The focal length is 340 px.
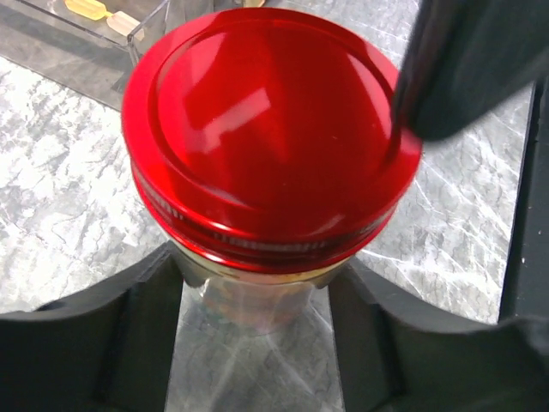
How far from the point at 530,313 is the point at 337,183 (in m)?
0.197

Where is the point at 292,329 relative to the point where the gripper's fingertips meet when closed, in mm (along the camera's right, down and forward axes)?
(15, 43, 20)

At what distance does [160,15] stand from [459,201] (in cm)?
20.8

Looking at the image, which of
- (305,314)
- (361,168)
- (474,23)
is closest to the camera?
(474,23)

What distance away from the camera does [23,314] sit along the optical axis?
66mm

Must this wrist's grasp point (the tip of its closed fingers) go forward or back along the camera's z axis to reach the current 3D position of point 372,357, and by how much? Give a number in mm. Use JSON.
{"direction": "back", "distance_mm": 66}

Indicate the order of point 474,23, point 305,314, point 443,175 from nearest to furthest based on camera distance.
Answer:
point 474,23 < point 305,314 < point 443,175

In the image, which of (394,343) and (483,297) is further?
(483,297)

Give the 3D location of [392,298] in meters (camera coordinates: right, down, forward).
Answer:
(0.031, 0.023, 0.087)

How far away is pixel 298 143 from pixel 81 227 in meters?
0.159

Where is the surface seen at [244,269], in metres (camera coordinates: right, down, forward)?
(-0.005, 0.012, 0.063)

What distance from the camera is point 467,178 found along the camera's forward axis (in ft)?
0.755

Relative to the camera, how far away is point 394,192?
0.199 feet

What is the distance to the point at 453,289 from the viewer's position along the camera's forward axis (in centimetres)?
19.1

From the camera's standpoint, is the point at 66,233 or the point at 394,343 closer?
the point at 394,343

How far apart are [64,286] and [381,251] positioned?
0.169 metres

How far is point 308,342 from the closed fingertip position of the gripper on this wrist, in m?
0.058

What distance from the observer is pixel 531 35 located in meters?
0.039

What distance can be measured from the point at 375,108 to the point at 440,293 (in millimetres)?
157

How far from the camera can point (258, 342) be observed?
0.164 m

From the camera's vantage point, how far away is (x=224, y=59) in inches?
2.79

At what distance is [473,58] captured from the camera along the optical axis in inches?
1.52

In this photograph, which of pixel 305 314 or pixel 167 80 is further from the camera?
pixel 305 314

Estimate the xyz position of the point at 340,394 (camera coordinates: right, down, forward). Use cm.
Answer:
(3.2, 8.9, 15.9)

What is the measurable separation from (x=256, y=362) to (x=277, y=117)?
13.2 centimetres

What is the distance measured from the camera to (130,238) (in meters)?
0.179

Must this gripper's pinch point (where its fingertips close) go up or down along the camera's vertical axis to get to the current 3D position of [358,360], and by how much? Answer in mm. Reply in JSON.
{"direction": "down", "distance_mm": 27}
